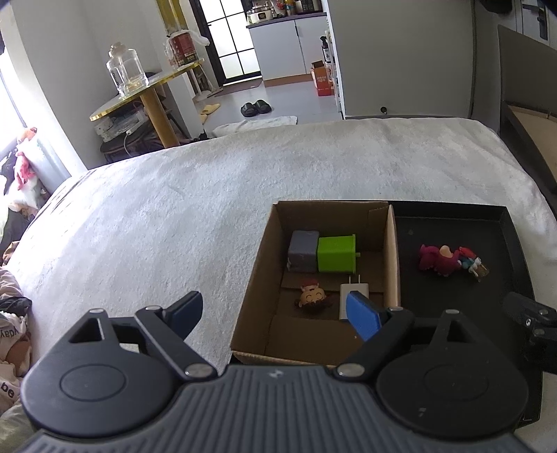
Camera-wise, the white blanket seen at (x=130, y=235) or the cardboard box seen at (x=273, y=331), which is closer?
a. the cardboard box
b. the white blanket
a

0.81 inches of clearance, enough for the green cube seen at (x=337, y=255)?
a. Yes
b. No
b

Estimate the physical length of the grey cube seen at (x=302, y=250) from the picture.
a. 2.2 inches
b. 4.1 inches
a

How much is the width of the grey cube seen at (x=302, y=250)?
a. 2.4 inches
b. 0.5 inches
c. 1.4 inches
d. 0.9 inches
c

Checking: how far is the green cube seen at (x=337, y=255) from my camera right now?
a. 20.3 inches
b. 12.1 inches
b

